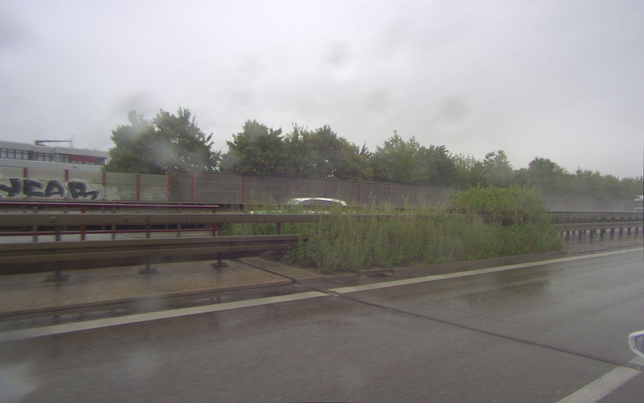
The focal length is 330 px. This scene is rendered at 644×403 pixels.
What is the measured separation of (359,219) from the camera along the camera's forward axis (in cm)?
835

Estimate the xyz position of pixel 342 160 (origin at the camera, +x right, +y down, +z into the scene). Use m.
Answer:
(1.88, -4.32, 33.94)

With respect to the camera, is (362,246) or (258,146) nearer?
(362,246)

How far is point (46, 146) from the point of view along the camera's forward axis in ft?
262

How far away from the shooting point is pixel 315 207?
938cm

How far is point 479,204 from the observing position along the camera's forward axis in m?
11.9

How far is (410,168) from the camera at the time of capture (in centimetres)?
3762

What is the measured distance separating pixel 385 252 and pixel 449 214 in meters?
3.08

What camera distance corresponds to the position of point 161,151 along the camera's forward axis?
25.5 m

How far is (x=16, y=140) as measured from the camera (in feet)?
244

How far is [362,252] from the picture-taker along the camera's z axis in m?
7.61

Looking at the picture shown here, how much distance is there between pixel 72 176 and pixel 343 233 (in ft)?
72.0

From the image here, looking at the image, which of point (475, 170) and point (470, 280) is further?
point (475, 170)

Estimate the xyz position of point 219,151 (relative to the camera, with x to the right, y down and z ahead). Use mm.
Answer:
(-9326, -4438, 29260)

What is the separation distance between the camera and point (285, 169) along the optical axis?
29.1m

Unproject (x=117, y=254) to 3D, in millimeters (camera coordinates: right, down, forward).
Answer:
(-3503, 824, 5583)

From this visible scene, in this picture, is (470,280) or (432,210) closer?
(470,280)

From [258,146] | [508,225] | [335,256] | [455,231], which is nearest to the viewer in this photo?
[335,256]

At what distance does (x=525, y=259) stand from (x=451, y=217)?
125 inches

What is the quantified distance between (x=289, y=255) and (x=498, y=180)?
5260 centimetres

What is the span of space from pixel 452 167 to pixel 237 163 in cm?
2836

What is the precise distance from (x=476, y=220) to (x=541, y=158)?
58997mm

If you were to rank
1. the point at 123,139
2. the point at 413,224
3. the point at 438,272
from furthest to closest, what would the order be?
the point at 123,139 > the point at 413,224 > the point at 438,272
